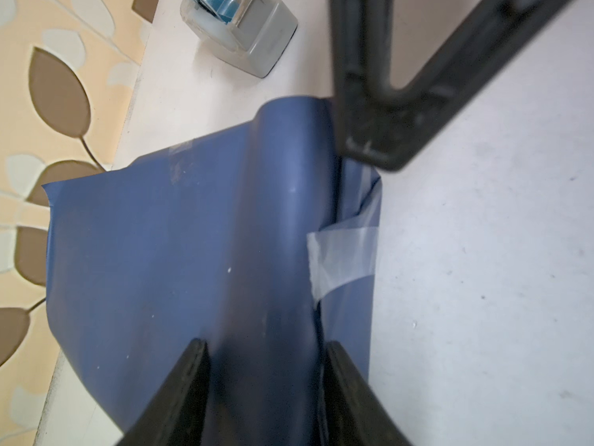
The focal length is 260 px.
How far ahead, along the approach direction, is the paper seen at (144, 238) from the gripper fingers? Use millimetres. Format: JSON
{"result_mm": 63}
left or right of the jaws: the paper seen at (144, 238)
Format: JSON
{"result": "left"}
